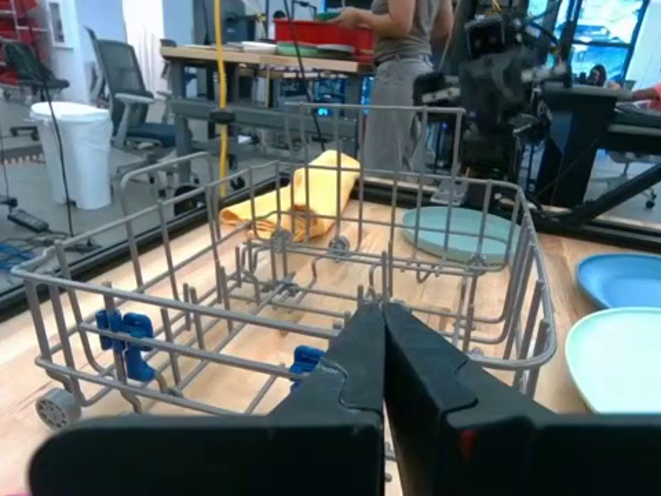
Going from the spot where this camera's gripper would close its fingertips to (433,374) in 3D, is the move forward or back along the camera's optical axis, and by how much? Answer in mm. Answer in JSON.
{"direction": "back", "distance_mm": 39}

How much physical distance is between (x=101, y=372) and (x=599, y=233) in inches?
28.65

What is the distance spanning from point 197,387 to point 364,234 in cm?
37.9

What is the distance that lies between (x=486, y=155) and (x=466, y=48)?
15.4 cm

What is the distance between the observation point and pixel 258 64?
263.3 centimetres

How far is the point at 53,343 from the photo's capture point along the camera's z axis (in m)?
0.381

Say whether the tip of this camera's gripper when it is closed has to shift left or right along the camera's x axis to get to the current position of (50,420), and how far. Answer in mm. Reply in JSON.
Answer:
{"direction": "left", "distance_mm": 200}

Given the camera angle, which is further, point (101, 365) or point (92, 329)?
point (101, 365)

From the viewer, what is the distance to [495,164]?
2.171ft

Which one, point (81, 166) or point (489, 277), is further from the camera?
point (81, 166)

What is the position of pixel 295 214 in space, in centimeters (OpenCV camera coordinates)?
(-4.7, -4.5, 60.2)

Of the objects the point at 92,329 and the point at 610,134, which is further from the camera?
the point at 610,134

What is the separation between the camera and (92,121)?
9.536 feet

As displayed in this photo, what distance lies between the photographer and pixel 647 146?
1.149 m

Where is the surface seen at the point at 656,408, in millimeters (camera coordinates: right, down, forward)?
(259, 128, 344)

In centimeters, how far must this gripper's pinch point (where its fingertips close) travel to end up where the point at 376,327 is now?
2.0

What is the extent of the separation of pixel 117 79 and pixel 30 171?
1.132 metres

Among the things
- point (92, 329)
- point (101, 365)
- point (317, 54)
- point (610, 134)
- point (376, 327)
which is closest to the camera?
point (376, 327)

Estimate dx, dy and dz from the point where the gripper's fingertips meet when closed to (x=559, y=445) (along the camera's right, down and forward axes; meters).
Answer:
(0.006, -0.004, -0.074)

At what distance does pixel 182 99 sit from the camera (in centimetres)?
297.4

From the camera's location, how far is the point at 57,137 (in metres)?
2.848

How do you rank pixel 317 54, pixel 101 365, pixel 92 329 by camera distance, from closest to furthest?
pixel 92 329
pixel 101 365
pixel 317 54

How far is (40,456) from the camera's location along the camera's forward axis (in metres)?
0.036

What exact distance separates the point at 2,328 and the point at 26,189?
11.252 feet

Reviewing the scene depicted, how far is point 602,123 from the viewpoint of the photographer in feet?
3.854

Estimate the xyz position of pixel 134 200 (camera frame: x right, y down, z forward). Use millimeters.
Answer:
(-1440, -348, 3307)

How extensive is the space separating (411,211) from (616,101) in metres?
0.815
